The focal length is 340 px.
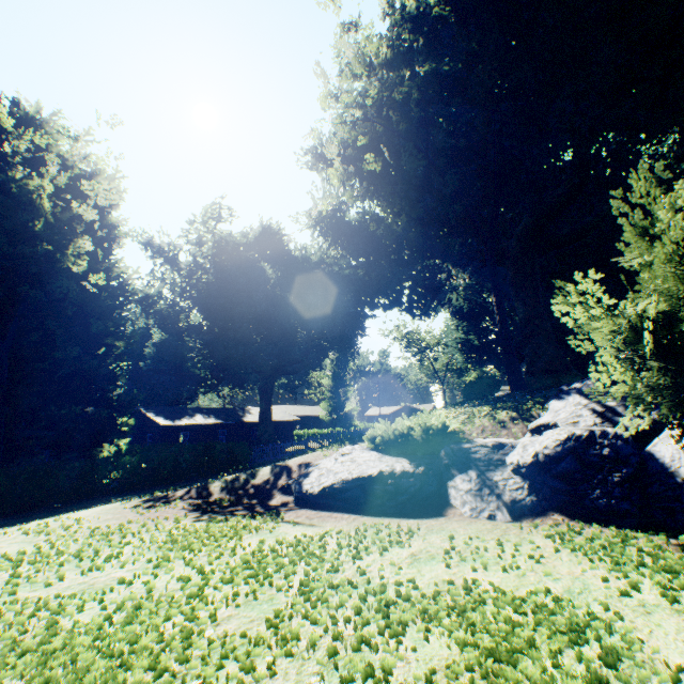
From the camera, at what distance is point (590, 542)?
5559 mm

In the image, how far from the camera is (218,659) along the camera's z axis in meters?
3.25

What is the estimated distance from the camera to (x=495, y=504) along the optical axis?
7.23 meters

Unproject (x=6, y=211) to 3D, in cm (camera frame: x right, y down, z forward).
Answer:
(-1618, -632, 1652)

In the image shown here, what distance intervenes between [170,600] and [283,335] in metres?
34.5

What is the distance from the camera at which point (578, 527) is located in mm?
6219

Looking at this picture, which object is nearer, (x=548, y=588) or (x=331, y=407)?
(x=548, y=588)

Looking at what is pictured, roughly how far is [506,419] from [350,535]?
626cm

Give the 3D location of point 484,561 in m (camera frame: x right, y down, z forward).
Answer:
(2.08, 3.21, 4.99)

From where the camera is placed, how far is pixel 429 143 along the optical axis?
2219 cm

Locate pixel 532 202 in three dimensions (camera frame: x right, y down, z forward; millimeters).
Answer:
(11679, -8539, 20938)

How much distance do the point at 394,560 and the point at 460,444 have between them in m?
4.29

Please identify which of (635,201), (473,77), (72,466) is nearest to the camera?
(635,201)

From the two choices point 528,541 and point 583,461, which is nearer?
point 528,541

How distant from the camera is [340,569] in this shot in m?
5.10

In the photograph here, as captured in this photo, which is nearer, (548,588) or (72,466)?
(548,588)

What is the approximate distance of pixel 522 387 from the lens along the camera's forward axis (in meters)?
18.7

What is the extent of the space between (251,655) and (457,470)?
6.22m

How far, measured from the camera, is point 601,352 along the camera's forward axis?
4.01 meters

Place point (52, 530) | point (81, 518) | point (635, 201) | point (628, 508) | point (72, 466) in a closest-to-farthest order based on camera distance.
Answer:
point (635, 201) < point (628, 508) < point (52, 530) < point (81, 518) < point (72, 466)

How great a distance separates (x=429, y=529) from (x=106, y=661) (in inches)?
207

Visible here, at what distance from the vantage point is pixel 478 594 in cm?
414

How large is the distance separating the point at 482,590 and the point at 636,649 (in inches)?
57.2
